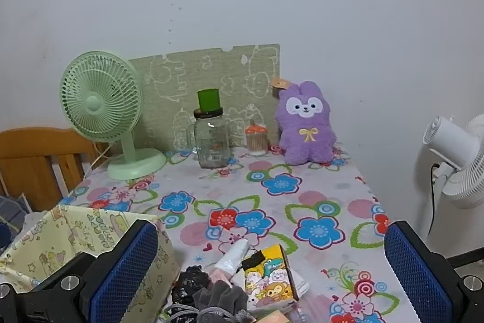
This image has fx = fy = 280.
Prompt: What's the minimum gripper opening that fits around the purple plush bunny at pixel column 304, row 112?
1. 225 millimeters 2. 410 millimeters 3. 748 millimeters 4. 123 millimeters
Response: 4

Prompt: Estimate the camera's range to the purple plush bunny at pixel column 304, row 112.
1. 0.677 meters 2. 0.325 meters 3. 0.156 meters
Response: 1

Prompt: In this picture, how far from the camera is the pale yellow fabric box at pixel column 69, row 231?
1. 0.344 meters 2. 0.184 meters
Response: 1

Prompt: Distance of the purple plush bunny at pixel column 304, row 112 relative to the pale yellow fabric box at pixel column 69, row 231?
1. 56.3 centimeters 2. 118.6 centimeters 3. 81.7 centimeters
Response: 1

